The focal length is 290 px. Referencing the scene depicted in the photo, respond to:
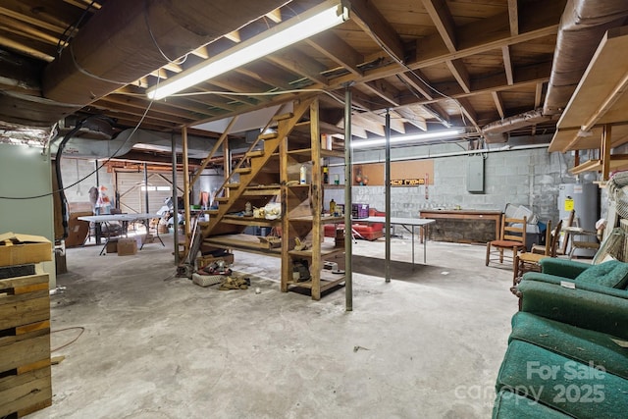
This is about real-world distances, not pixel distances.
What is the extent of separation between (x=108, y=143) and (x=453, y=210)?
7668 millimetres

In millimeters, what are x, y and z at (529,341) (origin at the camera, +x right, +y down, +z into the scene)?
(1100, 677, 1476)

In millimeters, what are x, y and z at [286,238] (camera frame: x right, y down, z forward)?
(-345, 363, 3562)

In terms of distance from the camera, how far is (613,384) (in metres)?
1.17

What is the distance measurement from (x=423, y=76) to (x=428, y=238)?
5.02m

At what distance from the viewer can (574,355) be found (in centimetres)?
137

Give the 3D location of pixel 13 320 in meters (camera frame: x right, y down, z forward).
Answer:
(-1.70, 0.63, 1.63)

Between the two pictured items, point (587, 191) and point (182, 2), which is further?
point (587, 191)

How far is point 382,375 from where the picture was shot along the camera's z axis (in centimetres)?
198

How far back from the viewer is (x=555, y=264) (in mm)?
2408

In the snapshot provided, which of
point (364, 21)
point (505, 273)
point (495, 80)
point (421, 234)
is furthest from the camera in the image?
point (421, 234)

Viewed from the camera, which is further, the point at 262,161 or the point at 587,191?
the point at 587,191

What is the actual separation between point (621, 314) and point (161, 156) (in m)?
10.1

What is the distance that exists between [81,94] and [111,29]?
103 centimetres

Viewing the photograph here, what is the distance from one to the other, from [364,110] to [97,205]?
8.08 metres

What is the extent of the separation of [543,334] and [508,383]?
540 millimetres

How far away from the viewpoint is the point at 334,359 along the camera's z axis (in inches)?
85.1

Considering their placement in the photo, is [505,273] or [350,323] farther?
[505,273]

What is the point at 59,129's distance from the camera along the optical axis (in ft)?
13.5

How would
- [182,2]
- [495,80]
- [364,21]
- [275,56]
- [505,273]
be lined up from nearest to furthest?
[182,2] < [364,21] < [275,56] < [495,80] < [505,273]

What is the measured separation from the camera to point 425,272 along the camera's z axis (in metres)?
4.50

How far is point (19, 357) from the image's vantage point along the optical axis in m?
1.63

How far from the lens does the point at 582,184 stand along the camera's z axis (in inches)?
211
